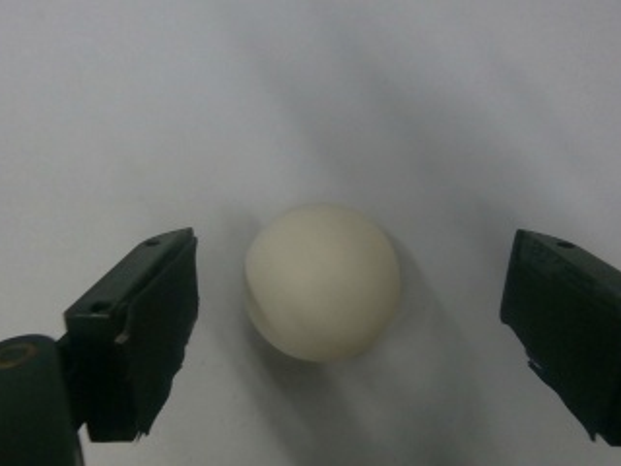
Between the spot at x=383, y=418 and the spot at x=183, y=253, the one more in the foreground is the spot at x=183, y=253.
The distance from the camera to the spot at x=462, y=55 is 0.144 meters.
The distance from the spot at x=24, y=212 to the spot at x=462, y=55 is 0.152 meters.
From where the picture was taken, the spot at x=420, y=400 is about 0.126 meters away.
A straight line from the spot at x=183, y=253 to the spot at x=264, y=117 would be 0.067 meters long.
